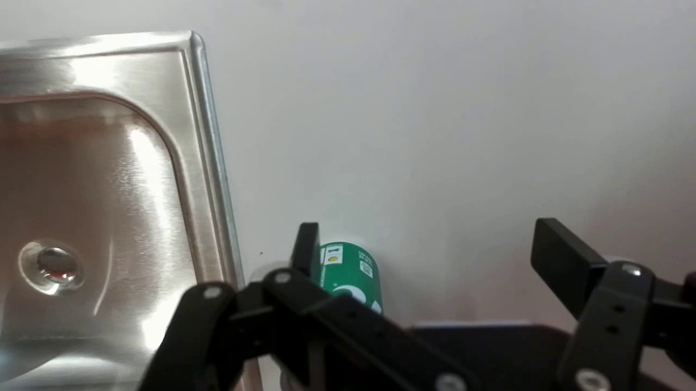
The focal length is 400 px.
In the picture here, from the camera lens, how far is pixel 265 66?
9.79 inches

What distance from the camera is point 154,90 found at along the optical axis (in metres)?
0.252

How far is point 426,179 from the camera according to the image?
0.890ft

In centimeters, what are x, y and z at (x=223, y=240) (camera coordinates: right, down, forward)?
(-9.1, 3.1, 28.6)

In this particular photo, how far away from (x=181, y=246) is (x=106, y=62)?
193mm

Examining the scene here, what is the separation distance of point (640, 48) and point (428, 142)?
0.137 m

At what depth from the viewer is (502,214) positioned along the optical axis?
0.916 ft

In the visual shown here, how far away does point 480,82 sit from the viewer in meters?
0.250

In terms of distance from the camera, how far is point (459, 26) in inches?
9.42

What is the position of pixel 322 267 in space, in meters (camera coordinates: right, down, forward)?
(-0.018, 0.045, 0.254)

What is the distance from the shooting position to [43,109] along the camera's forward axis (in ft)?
1.119

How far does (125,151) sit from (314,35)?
213mm

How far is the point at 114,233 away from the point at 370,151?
28.7cm

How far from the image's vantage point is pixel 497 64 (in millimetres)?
246

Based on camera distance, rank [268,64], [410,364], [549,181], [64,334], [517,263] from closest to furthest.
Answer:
[410,364], [268,64], [549,181], [517,263], [64,334]

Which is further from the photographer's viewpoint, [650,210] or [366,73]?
[650,210]

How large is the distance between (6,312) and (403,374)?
0.543m

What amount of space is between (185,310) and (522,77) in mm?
234

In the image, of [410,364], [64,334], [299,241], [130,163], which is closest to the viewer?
[410,364]

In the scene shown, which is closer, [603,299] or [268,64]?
[603,299]

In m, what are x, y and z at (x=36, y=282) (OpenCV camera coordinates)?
(-0.339, 0.092, 0.430)

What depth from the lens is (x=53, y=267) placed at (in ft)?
1.389

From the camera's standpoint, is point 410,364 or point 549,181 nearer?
point 410,364
